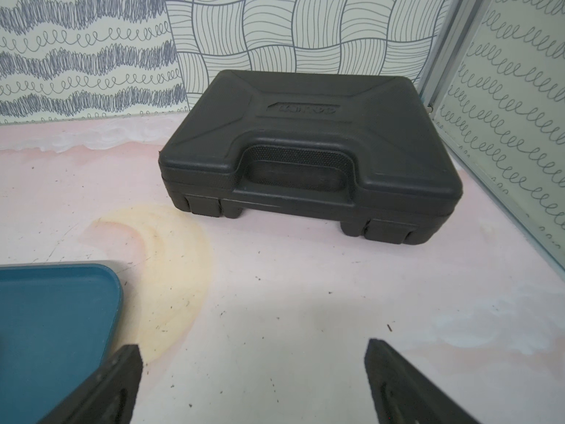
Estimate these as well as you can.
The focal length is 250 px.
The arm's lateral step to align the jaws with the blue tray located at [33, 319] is 6.4 in left.
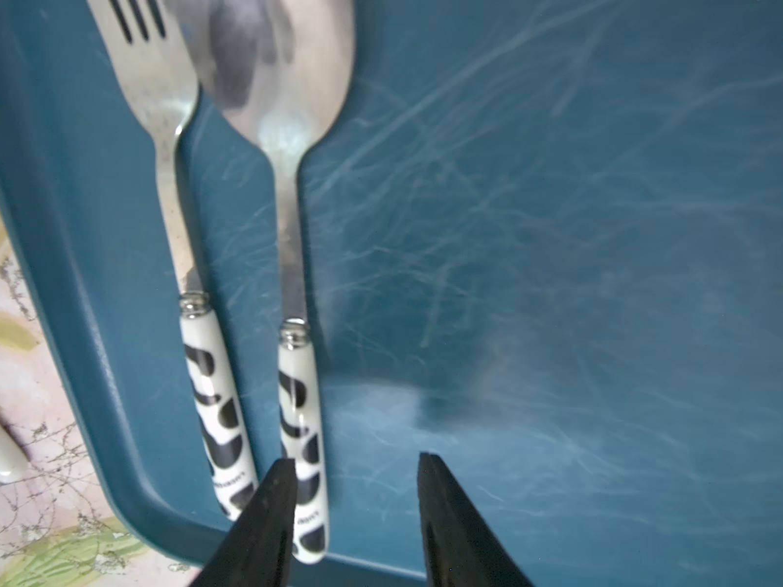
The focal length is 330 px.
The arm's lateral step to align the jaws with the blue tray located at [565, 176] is 2.0 in right.
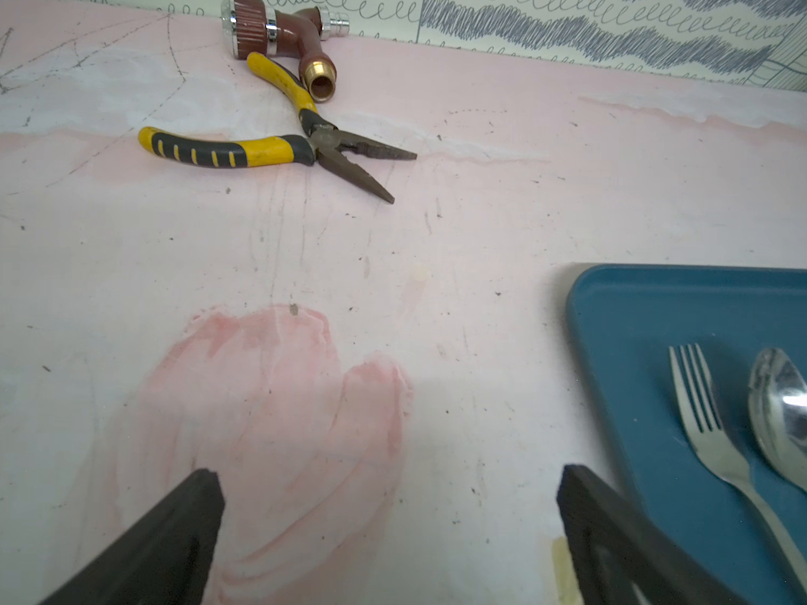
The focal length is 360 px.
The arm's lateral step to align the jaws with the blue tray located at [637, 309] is 5.3 in right.
